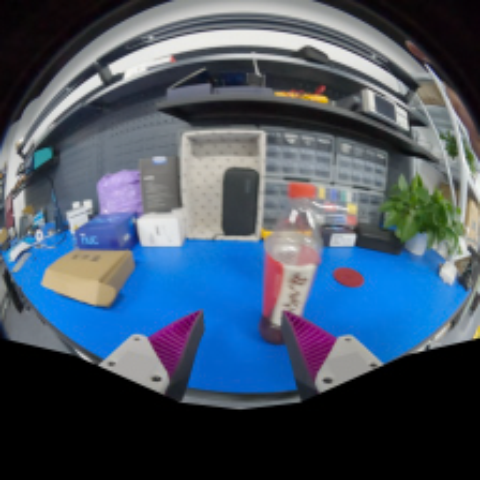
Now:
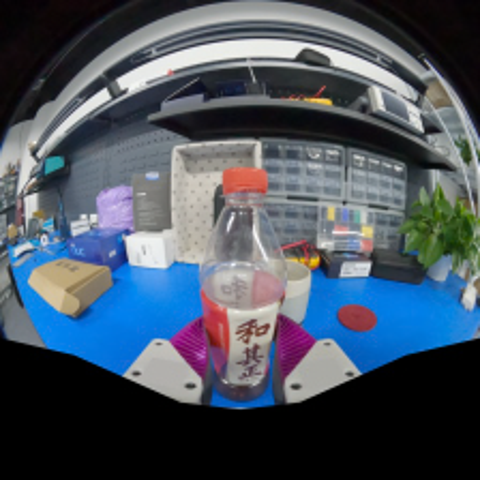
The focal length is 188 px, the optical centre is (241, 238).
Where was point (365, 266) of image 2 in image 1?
[350, 238]
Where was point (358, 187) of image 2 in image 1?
[345, 171]
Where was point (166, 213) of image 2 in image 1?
[173, 194]
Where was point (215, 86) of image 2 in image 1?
[217, 75]
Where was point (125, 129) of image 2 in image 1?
[118, 114]
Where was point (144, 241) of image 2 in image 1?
[158, 222]
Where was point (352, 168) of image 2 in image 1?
[340, 154]
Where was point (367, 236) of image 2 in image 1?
[351, 213]
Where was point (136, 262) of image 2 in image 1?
[148, 243]
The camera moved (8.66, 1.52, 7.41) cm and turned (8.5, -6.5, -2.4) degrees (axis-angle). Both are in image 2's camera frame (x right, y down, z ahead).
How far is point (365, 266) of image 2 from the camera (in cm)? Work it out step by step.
Match in image 1: (350, 238)
Lens distortion: too large to triangulate
Depth by eye ~ 43.5 cm
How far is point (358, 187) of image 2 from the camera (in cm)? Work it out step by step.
Match in image 1: (345, 171)
Lens distortion: too large to triangulate
Depth by eye ~ 50.2 cm
